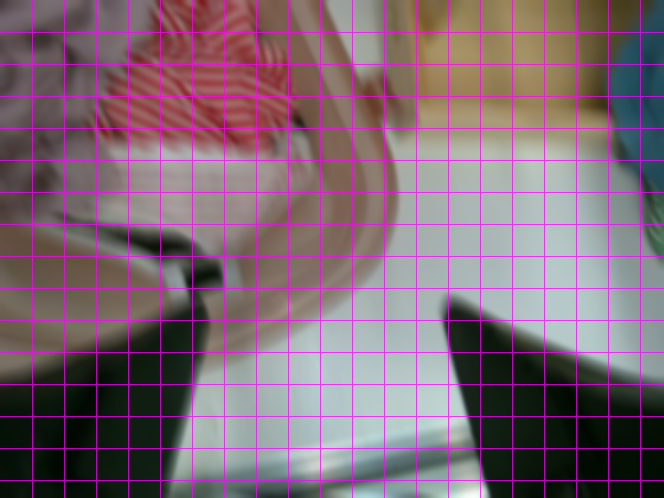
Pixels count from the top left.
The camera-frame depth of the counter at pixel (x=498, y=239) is 0.45 metres.
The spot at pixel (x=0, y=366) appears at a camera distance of 0.22 metres.
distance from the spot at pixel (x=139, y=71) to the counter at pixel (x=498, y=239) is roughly 0.38 metres
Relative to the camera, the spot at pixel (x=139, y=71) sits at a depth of 0.26 metres.
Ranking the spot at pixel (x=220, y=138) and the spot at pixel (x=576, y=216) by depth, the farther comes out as the spot at pixel (x=576, y=216).
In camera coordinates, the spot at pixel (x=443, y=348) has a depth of 0.41 metres.
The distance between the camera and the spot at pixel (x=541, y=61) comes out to 0.50 metres.
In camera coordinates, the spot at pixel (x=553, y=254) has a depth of 0.47 metres.
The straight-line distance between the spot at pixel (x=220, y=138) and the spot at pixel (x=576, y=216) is 0.43 metres.
